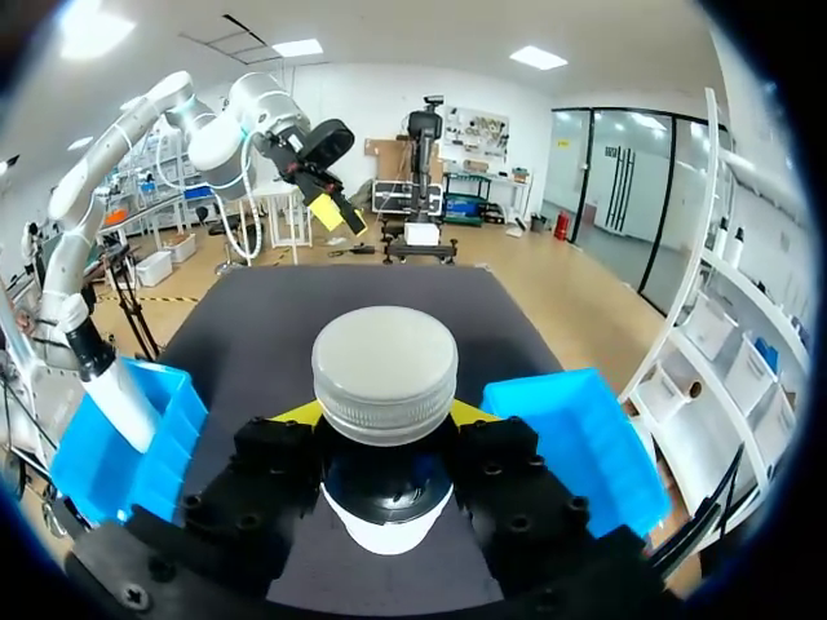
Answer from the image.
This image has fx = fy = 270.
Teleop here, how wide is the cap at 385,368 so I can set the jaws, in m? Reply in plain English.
From the image, the width of the cap at 385,368 is estimated at 0.041 m.
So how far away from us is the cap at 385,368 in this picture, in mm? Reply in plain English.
The depth of the cap at 385,368 is 74 mm.
